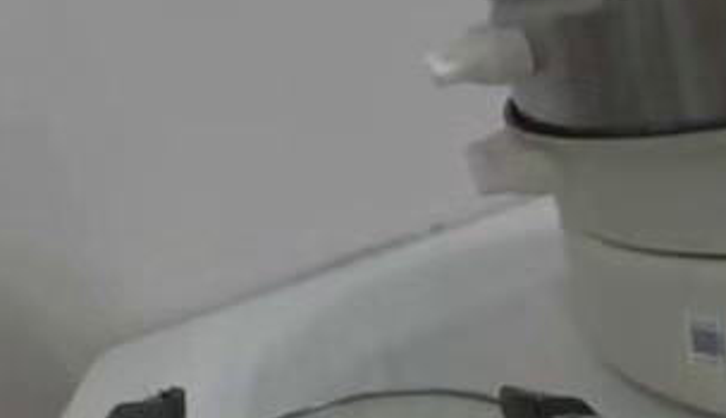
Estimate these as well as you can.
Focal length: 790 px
Pixel 17,68 sits 68.5cm from the camera.
When pixel 469,123 and pixel 306,345 are compared by camera distance, the farther is pixel 469,123.
In this image, the depth of pixel 555,230 is roughly 65.5cm.
Along the camera's viewing axis, pixel 318,20 is 68.8cm out.
From where the picture was taken, pixel 72,8 is about 67.4cm away.
From where the picture was taken, pixel 1,278 is about 73.7cm away.
